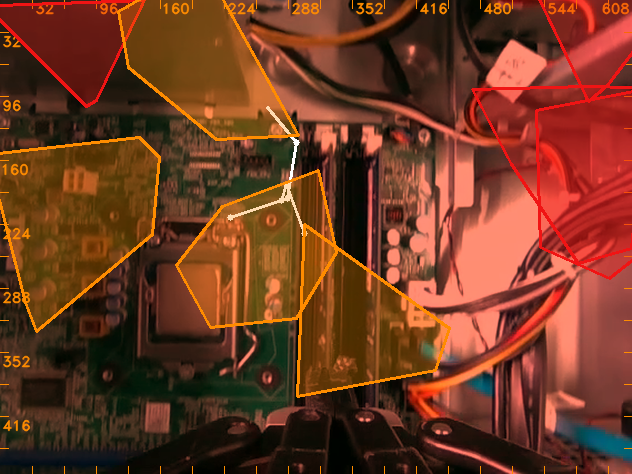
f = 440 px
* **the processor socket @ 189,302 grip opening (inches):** 1.2
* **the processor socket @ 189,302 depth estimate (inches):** 8.0
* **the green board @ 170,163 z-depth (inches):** 8.4
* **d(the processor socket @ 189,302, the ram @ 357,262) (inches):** 3.1
